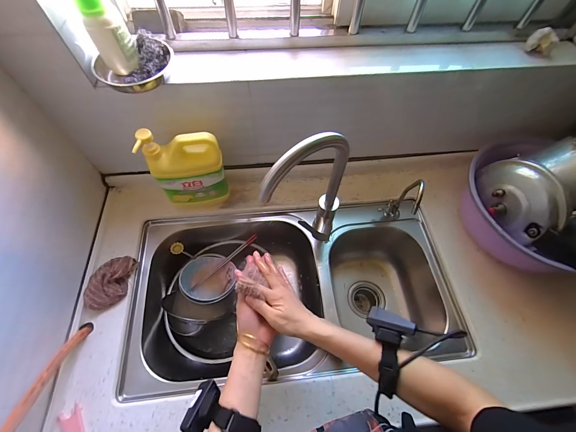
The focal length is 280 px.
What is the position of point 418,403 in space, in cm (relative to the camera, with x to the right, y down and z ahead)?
(17.3, 24.9, 36.6)

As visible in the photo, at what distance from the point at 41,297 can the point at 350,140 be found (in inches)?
34.34

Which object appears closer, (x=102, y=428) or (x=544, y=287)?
(x=102, y=428)

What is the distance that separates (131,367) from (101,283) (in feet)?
0.592

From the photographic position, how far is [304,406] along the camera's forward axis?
1.707ft

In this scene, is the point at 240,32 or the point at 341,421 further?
the point at 240,32

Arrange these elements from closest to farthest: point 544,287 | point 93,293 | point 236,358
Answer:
point 236,358
point 93,293
point 544,287

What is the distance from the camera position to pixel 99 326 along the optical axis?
573 mm

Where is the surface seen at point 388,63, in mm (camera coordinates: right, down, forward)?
(227, -345, 622)

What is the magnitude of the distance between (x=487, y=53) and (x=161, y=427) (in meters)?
1.004

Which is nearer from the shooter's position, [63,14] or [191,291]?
[63,14]

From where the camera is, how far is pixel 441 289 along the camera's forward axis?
656mm

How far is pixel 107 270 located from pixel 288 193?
46.8 cm

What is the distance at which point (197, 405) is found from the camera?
38.3 cm

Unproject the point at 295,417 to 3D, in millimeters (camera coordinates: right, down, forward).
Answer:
(13, 374, 512)

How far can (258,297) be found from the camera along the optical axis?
44.8 cm

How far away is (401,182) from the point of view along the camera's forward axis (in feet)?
2.545

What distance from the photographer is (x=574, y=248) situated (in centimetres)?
54.1

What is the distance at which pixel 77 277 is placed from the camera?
1.929 feet

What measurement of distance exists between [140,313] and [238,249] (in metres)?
0.284

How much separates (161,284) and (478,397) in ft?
2.332

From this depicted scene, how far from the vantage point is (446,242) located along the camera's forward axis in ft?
2.250

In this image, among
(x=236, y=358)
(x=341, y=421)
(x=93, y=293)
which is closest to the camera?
(x=341, y=421)
